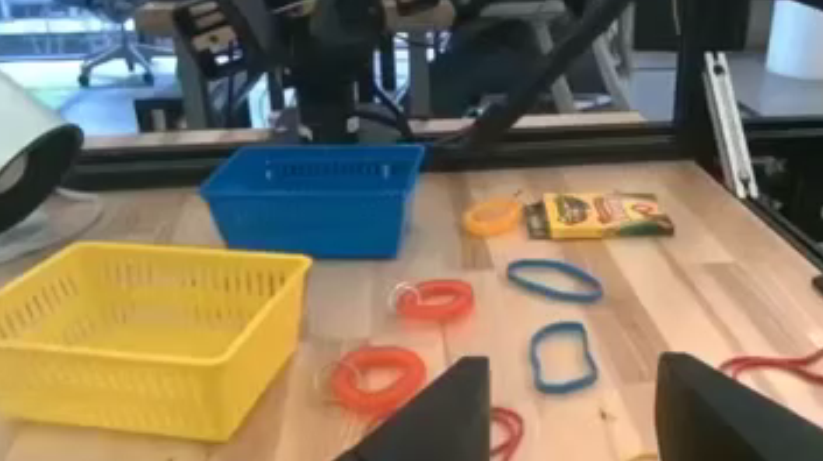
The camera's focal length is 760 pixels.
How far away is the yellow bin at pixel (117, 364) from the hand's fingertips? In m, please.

0.306

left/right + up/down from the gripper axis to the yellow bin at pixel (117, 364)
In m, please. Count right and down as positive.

-0.193, 0.109

